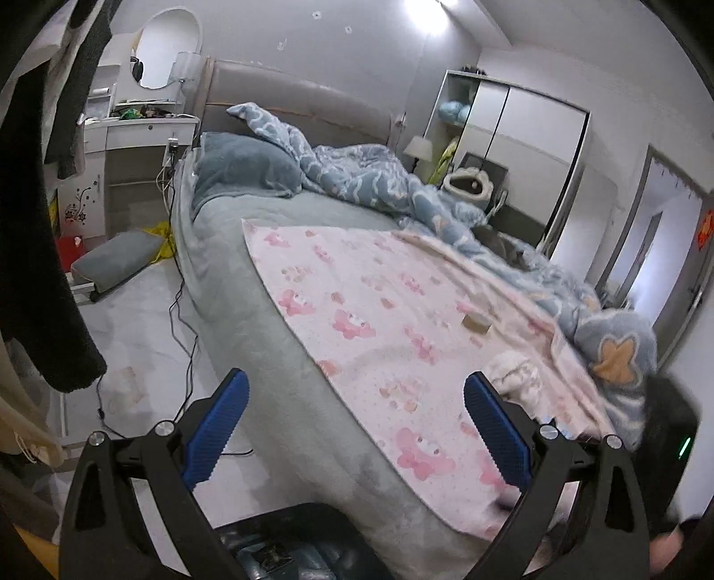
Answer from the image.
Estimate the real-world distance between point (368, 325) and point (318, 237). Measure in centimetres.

That's roughly 30.8 centimetres.

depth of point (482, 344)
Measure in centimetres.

It's roughly 44.1 centimetres from the lens.

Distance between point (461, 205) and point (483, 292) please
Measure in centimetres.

Just about 111.0 centimetres.

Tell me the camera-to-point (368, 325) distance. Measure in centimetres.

Its depth is about 39.7 centimetres.

